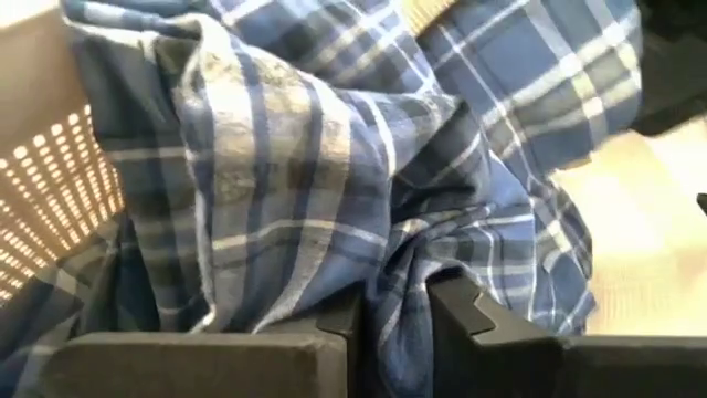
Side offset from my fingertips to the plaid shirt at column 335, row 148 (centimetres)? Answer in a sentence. The left/right displacement of the plaid shirt at column 335, row 148 relative to the tool tip is 1.4 cm to the left.
